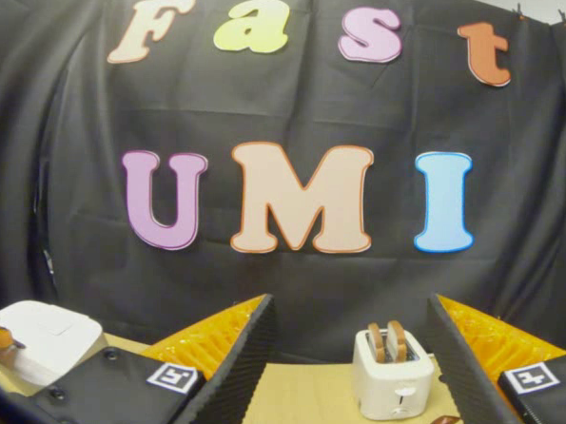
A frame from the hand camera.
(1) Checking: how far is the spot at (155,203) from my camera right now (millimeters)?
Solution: 825 mm
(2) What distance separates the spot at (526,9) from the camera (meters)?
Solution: 0.979 m
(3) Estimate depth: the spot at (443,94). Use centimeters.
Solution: 78.1 cm
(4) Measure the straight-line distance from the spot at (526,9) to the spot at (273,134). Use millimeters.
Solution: 1766 mm
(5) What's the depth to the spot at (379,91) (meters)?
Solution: 0.801 m
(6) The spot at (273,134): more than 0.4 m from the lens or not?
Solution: yes
